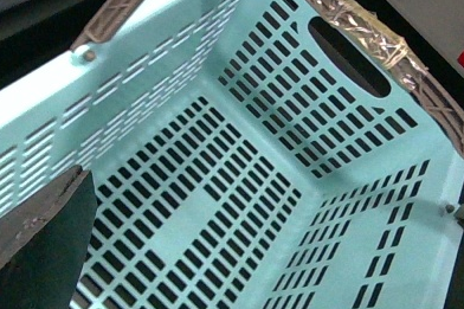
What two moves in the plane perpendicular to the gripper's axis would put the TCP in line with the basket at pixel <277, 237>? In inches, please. 1.3 in right and 12.7 in down.
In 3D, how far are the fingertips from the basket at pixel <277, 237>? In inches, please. 17.3 in.
